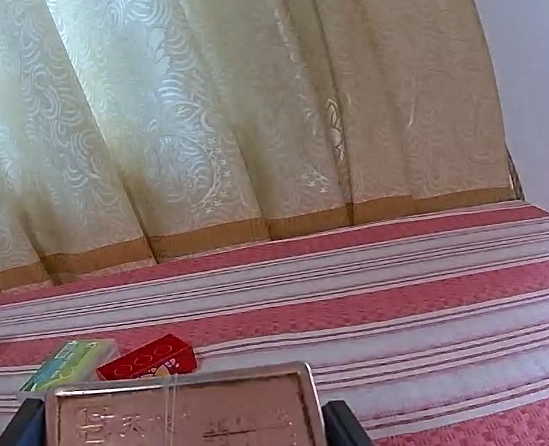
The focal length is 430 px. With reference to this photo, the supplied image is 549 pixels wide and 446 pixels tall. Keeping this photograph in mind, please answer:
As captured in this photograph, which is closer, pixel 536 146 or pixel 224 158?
pixel 224 158

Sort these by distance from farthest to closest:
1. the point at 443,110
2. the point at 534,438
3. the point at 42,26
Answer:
the point at 443,110 → the point at 42,26 → the point at 534,438

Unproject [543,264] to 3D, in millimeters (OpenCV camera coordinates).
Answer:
(264, 27, 354)

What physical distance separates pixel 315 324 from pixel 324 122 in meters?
0.278

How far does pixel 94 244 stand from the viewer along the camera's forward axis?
1.737ft

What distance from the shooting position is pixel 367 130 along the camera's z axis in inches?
20.00

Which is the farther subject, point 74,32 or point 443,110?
point 443,110

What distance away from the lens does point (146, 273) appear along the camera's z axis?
514 mm

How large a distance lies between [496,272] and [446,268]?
5.1cm

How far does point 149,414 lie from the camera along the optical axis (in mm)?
96

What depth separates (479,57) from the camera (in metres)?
0.490

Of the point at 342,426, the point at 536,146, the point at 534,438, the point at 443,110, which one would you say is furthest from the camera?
the point at 536,146

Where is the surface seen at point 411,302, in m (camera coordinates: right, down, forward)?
(0.113, 0.060, 0.333)

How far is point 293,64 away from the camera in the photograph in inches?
18.98

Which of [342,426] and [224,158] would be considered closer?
[342,426]

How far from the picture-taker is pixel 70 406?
0.307ft

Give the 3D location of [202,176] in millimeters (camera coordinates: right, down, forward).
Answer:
(-86, -58, 515)

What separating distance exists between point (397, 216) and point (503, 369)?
1.095ft

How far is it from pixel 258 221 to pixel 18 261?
34.2cm

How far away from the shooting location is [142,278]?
49.8 centimetres

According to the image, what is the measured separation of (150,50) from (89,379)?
1.236 feet

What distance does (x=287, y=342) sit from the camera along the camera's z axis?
11.98 inches

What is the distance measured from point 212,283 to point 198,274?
0.040 metres
